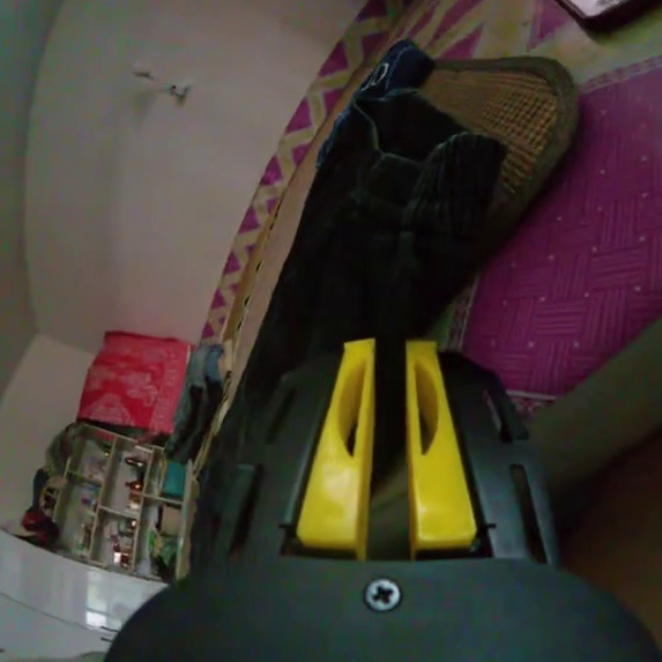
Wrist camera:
the spot at (292,126) depth value (cm) = 244
the spot at (243,186) z distance from camera (cm) = 284
further back: the spot at (164,336) or the spot at (153,248) = spot at (164,336)
depth to the spot at (318,84) (cm) = 218
the spot at (119,336) camera distance (cm) = 409
the spot at (132,413) z distance from camera (cm) = 370
